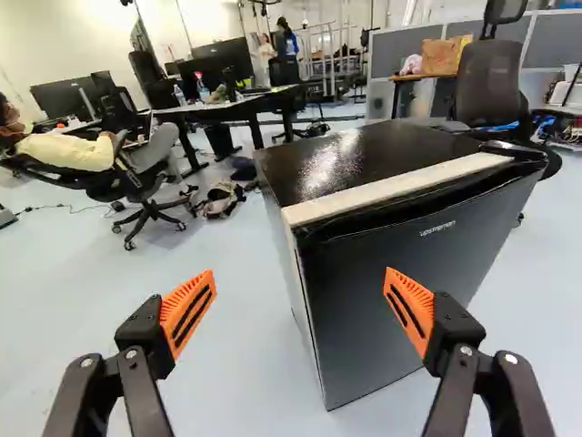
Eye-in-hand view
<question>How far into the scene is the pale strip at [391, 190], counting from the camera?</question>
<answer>about 34.4 centimeters</answer>
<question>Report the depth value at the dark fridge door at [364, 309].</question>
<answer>about 43.1 centimeters</answer>
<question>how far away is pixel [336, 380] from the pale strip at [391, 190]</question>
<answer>about 54.7 centimeters</answer>
